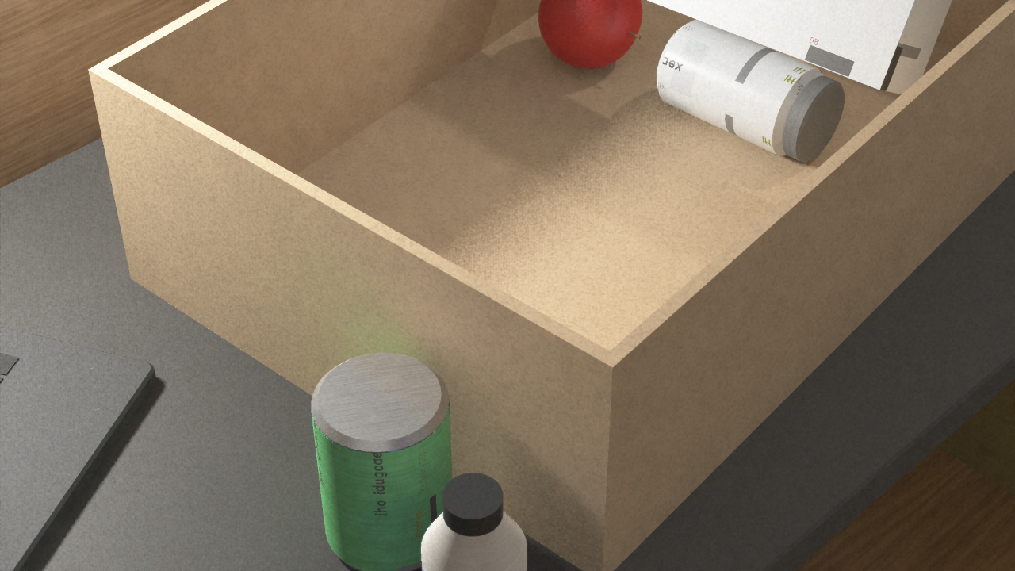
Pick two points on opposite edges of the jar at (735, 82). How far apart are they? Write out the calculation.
Physical span ~ 13.6 cm
Opposite edges: (663, 49), (835, 129)
Span in the image = sqrt((835 - 663)**2 + (129 - 49)**2) = 190 px
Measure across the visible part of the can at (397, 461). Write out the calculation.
Physical span ~ 7.2 cm
Opposite edges: (317, 464), (451, 459)
Span in the image = sqrt((451 - 317)**2 + (464 - 459)**2) = 134 px
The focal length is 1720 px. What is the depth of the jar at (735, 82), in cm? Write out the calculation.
Depth = focal length * physical span / span in the image = 1720 * 13.6 / 190 = 123.1 cm
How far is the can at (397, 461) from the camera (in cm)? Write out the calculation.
Depth = focal length * physical span / span in the image = 1720 * 7.2 / 134 = 92.4 cm
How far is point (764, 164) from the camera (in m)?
1.239
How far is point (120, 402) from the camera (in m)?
1.052
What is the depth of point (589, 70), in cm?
132.7
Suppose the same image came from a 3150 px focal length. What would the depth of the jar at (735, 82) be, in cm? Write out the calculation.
Depth = focal length * physical span / span in the image = 3150 * 13.6 / 190 = 225.5 cm
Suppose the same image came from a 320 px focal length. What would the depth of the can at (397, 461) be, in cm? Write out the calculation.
Depth = focal length * physical span / span in the image = 320 * 7.2 / 134 = 17.2 cm
